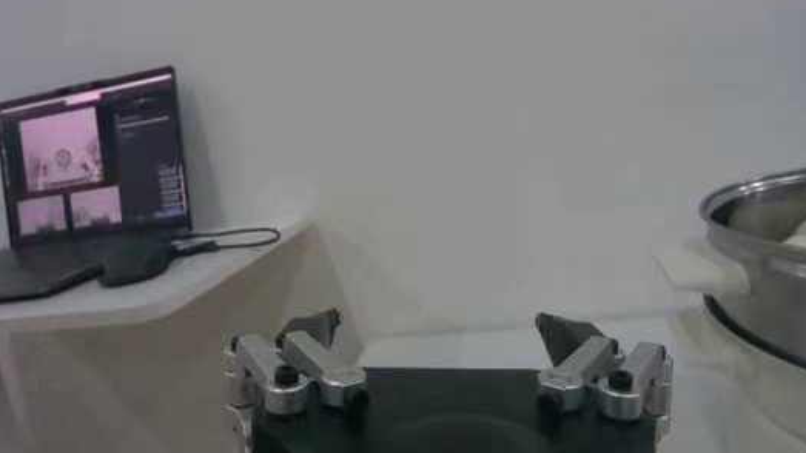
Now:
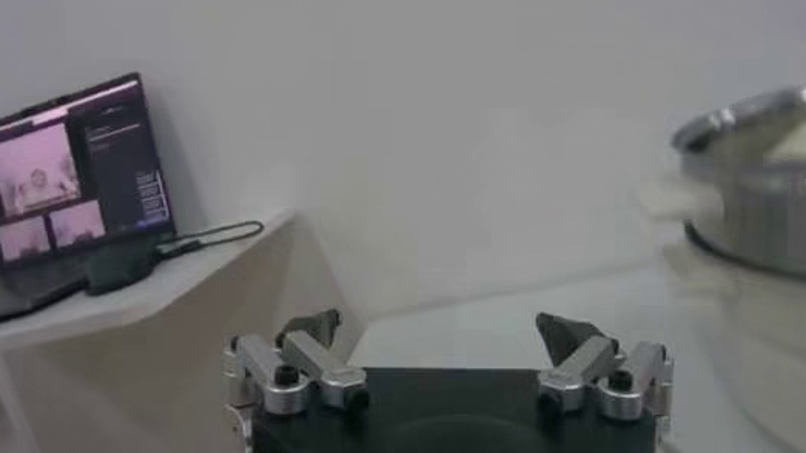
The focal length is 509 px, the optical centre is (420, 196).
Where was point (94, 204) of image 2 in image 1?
[115, 190]
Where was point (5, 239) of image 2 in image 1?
[24, 214]
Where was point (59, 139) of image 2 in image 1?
[88, 122]
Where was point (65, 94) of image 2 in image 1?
[101, 79]
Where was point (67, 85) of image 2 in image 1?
[102, 70]
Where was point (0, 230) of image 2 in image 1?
[21, 204]
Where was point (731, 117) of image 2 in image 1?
[762, 189]
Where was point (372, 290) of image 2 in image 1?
[377, 307]
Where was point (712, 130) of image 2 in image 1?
[742, 198]
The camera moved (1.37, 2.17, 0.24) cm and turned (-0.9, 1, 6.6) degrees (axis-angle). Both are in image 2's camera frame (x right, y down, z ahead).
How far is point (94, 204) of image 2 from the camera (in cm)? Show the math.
Match in image 1: (115, 190)
Lens distortion: small
With the camera's turn undone = (115, 190) rotated by (0.9, -1, -6.6) degrees = (104, 218)
Parallax in y = 218 - 204 = 14 px
Pixels from centre = 218 - 196 = 22 px
Depth = (focal length * move down - pixels from centre * move ahead) / parallax = (509 * 2.17 - 22 * 0.24) / 14 = (1104.53 - 5.28) / 14 = 1099.25 / 14 = 78.5 cm
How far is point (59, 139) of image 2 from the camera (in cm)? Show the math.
Match in image 1: (88, 122)
Lens distortion: small
With the camera's turn undone = (88, 122) rotated by (0.9, -1, -6.6) degrees = (68, 153)
Parallax in y = 153 - 139 = 14 px
Pixels from centre = 153 - 196 = -43 px
Depth = (focal length * move down - pixels from centre * move ahead) / parallax = (509 * 2.17 - (-43) * 0.24) / 14 = (1104.53 - (-10.32)) / 14 = 1114.85 / 14 = 79.6 cm
